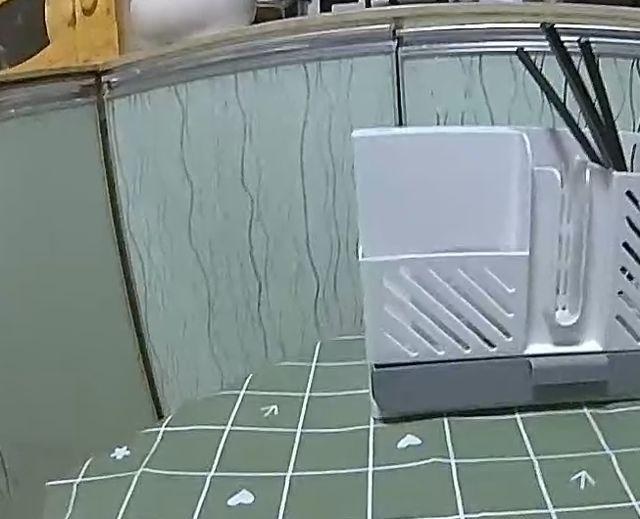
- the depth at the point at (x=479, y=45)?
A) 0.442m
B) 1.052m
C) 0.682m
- C
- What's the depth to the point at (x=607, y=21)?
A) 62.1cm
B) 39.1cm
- A
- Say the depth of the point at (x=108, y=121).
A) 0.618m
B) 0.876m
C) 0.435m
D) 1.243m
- B
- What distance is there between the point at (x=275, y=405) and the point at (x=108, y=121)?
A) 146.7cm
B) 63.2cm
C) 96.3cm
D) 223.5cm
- B
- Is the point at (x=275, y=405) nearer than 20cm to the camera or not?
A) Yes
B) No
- B
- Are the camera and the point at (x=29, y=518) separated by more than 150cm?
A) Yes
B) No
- B
